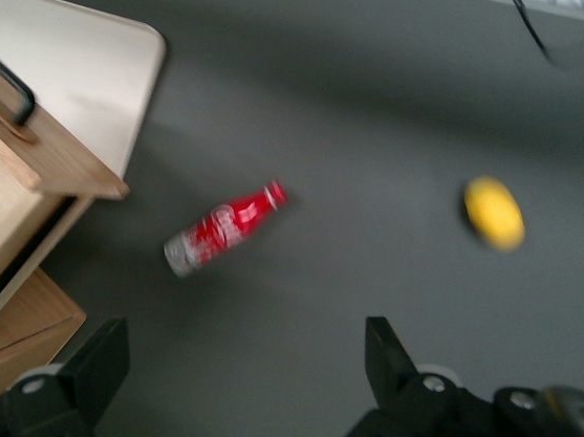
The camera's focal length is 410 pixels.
the red bottle width, estimated (mm): 57
the red bottle major axis length (mm): 199
the beige tray z distance from camera (mm): 625
